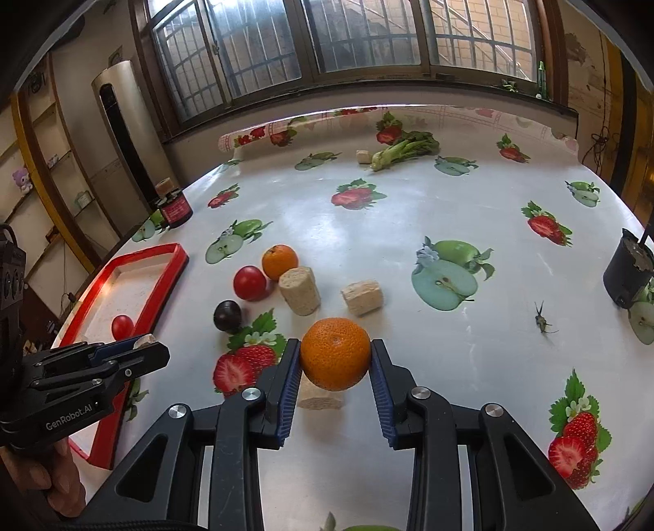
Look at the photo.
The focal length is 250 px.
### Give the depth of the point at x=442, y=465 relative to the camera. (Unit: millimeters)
The depth is 46 mm.

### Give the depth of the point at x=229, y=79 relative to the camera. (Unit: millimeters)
The depth is 1202 mm.

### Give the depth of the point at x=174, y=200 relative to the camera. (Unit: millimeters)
The depth is 372 mm.

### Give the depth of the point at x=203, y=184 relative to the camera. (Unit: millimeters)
The depth is 508 mm.

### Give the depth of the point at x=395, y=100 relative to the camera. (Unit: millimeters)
The depth is 960 mm.

